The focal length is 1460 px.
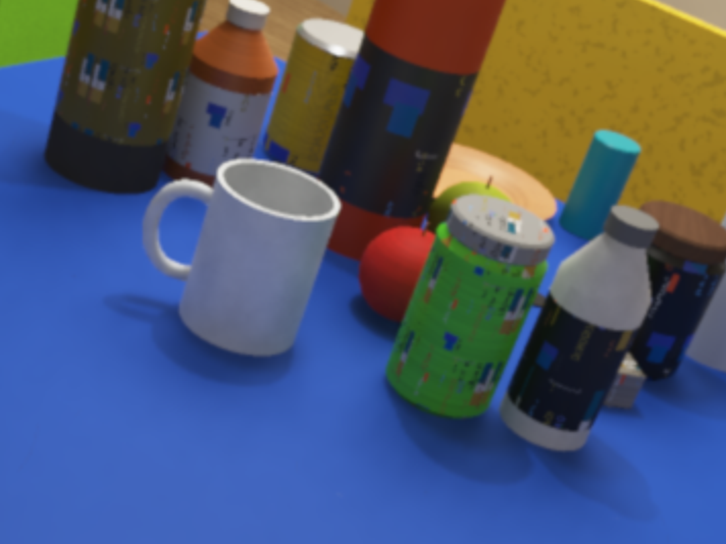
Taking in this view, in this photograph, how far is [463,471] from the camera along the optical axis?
87.2 centimetres

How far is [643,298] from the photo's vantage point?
0.896 meters

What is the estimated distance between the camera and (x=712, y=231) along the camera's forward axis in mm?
1040

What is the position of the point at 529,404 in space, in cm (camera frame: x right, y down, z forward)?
(10.4, 8.4, 92.4)

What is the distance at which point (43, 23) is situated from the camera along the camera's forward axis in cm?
237.3

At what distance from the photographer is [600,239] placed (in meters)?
0.898

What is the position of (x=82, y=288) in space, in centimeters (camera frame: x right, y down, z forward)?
(-17.9, 1.0, 92.4)

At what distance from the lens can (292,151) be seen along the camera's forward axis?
1196 mm

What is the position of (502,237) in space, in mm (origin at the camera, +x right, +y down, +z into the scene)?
(82, -20, 868)

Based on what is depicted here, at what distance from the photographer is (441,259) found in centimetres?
88.7

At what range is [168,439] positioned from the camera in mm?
804

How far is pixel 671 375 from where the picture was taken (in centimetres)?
106.6

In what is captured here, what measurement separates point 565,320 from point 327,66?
0.361 meters
